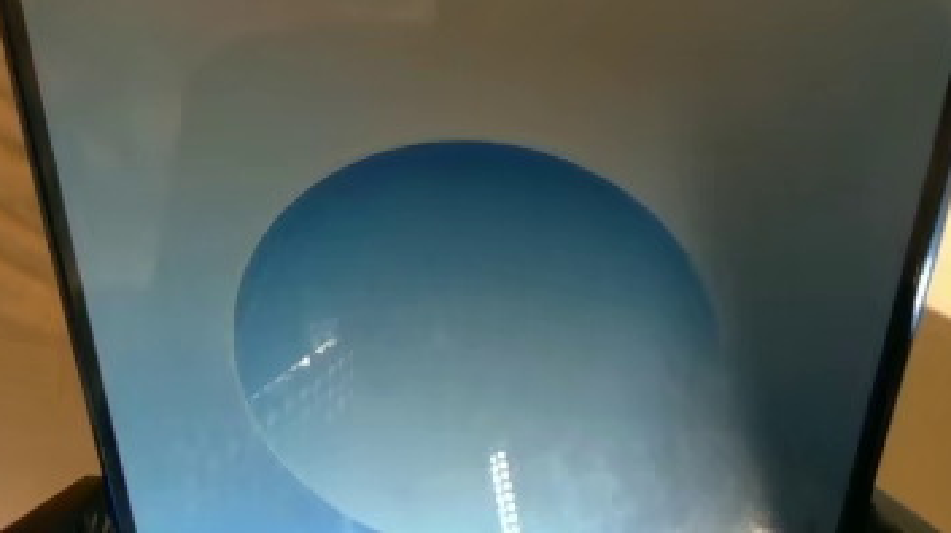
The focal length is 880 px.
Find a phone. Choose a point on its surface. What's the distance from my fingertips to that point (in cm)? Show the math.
Where the fingertips would meet: at (479, 531), depth ≈ 9.5 cm
Phone: at (497, 30), depth ≈ 6.5 cm
Forward = object depth − fingertip depth = 6.5 − 9.5 = -3.0 cm
Right of the fingertips ≈ 0.2 cm
Down from the fingertips ≈ -4.8 cm
Total distance = √(forward² + right² + down²) = √((-3.0)² + 0.2² + (-4.8)²) = 5.7 cm
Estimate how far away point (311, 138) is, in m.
0.069
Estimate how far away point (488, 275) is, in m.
0.073
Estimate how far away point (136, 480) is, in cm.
8.3
